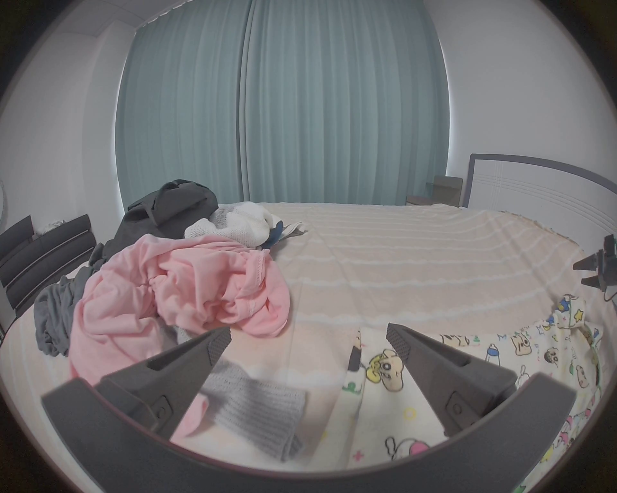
Query: Please estimate how far point [326, 152] lies from point [247, 315]. In cm, please.
Result: 124.5cm
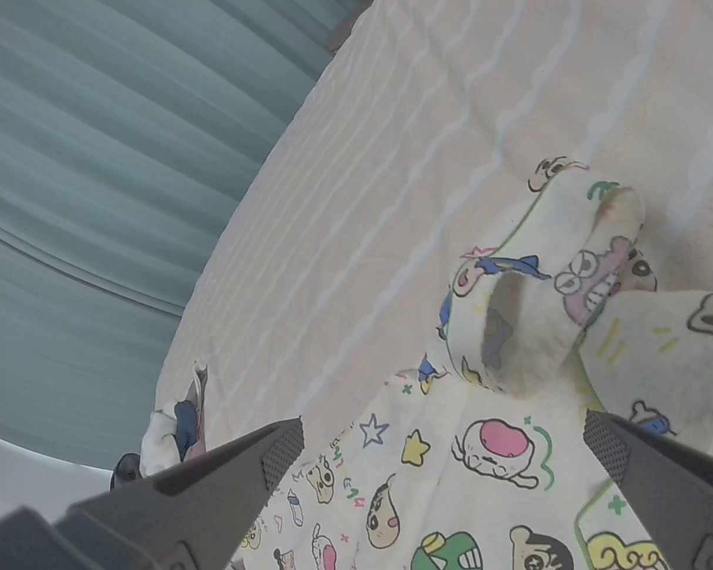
Query: Please estimate how far point [241, 31] lies from point [628, 129]. In cm, please.
Result: 134.7cm
